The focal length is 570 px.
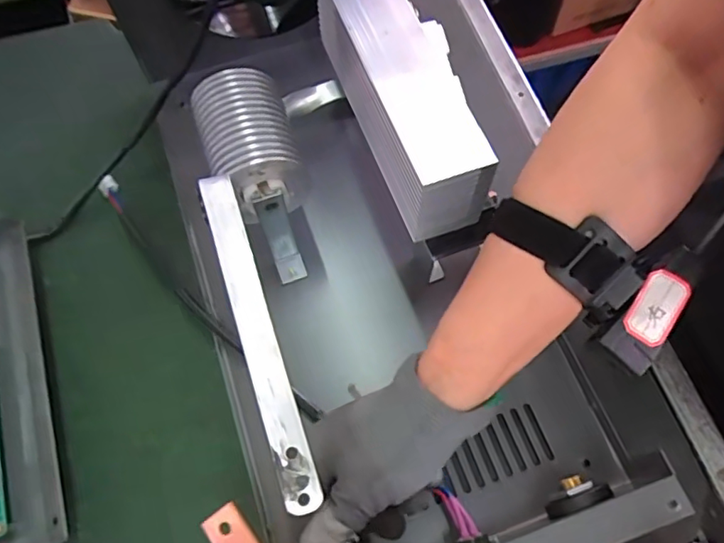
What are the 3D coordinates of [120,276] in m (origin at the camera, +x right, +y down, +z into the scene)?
(-0.190, 0.004, 0.448)

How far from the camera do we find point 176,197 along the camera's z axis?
0.484 meters

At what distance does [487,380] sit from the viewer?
11.60 inches

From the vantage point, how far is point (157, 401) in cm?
40.8

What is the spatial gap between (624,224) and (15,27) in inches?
26.39

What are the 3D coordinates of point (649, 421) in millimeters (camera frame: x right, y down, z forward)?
(201, 105, 398)

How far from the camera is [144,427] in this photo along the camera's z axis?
40.0 cm

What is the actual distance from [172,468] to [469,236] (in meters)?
0.257

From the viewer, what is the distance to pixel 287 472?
10.77 inches

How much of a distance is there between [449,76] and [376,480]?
253 mm

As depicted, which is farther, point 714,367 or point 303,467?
point 714,367

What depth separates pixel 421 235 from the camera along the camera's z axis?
14.13 inches

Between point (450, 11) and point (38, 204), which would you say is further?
point (450, 11)

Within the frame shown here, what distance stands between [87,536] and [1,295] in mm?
186

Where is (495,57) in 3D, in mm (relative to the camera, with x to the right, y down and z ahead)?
(127, -204, 540)

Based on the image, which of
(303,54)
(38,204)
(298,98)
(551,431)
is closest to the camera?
(551,431)

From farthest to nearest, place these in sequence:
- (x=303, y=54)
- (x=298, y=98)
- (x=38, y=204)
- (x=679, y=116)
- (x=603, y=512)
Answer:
(x=303, y=54)
(x=38, y=204)
(x=298, y=98)
(x=603, y=512)
(x=679, y=116)

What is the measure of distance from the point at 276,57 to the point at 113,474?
39.7cm

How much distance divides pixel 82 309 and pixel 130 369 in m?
0.066

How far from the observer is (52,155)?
1.693 ft

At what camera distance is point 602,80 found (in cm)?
28.1

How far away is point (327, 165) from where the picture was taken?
476mm

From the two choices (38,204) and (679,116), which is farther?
(38,204)
